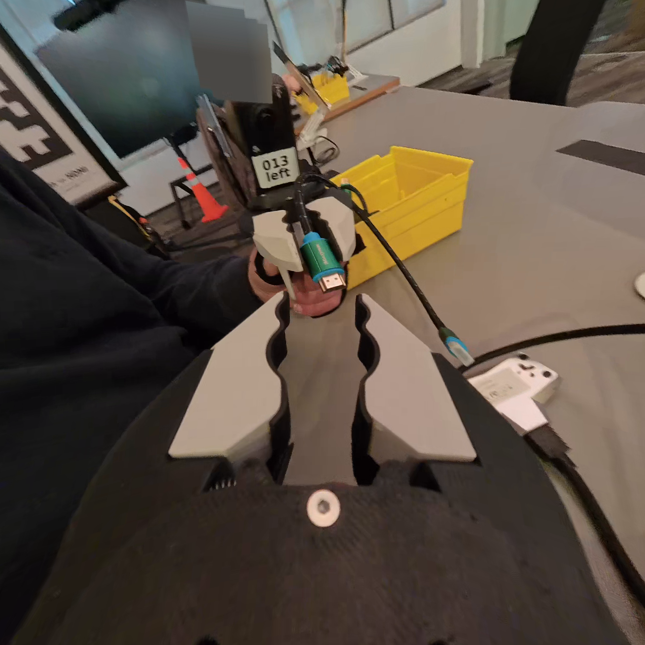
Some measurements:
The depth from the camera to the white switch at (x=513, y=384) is 24 centimetres.
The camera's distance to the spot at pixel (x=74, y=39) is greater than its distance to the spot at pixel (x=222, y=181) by 33 centimetres.
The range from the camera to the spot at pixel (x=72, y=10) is 233 centimetres.
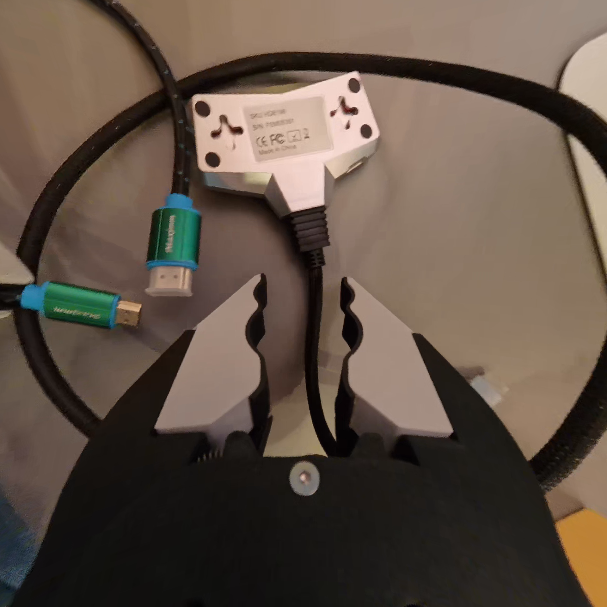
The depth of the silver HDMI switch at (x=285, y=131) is 13 centimetres.
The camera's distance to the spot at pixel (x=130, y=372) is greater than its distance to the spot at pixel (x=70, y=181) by 3 centimetres.
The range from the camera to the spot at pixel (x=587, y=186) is 17 centimetres.
